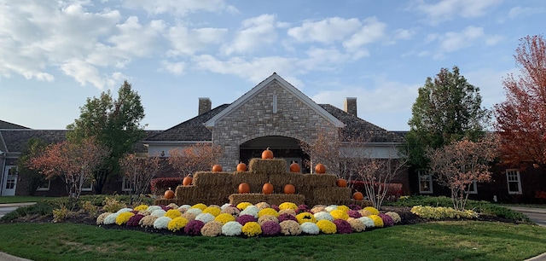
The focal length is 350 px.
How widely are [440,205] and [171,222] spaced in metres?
10.1

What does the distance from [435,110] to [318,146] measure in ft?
33.5

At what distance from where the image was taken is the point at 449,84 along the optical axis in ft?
73.1

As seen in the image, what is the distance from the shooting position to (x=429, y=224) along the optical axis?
9500mm

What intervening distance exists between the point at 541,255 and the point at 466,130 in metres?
16.1

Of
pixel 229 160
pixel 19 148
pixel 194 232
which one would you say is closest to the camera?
pixel 194 232

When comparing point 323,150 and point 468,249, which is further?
point 323,150

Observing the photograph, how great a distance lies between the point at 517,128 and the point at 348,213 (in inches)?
621

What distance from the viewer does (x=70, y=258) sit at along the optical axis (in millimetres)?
6242

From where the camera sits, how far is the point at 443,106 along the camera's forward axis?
22.2m

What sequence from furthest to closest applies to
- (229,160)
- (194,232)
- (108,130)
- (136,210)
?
(108,130), (229,160), (136,210), (194,232)

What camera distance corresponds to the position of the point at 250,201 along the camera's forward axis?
36.1 feet

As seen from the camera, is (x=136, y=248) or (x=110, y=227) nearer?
(x=136, y=248)

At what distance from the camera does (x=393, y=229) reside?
28.8 feet

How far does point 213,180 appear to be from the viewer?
1172 centimetres

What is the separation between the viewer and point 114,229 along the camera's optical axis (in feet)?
27.2

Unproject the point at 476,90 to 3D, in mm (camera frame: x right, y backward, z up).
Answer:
(12811, -22234, 2498)

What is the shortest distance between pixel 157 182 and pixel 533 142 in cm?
2026

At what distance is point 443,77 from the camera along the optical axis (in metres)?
22.4

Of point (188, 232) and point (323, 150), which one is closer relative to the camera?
point (188, 232)

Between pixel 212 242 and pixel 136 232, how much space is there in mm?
2023

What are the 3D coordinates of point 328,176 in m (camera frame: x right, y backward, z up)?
(1.88, -12.09, -1.56)

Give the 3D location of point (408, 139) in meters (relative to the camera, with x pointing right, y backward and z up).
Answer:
(8.50, -22.19, -0.56)
